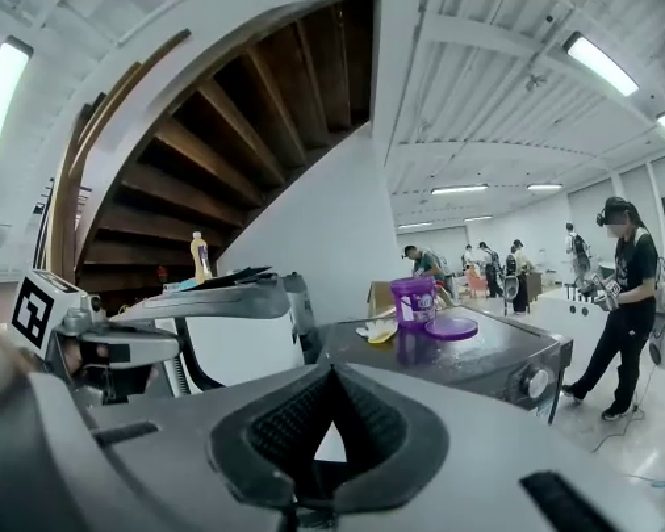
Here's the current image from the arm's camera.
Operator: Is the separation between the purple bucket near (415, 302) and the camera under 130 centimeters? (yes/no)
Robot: yes
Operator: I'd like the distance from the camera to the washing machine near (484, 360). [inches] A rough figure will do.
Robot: Depth: 13 inches.
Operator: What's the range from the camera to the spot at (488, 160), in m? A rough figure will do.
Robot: Roughly 2.67 meters.
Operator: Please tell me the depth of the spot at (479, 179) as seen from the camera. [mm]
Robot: Roughly 3398 millimeters from the viewpoint.
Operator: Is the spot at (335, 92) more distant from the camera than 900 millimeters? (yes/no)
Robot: yes
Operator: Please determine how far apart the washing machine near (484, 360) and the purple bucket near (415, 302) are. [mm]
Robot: I get 305 millimeters.
